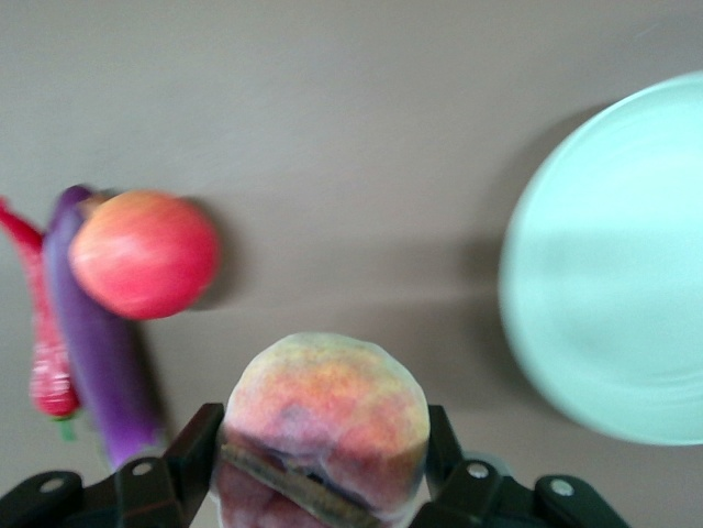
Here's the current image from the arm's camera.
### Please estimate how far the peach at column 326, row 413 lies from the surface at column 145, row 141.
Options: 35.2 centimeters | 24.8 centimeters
24.8 centimeters

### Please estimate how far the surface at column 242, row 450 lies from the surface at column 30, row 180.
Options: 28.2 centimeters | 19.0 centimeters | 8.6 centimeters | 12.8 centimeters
28.2 centimeters

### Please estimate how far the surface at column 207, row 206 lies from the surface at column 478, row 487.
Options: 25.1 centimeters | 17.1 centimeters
25.1 centimeters

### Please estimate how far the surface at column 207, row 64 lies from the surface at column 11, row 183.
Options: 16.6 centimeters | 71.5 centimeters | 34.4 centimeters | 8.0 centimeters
16.6 centimeters

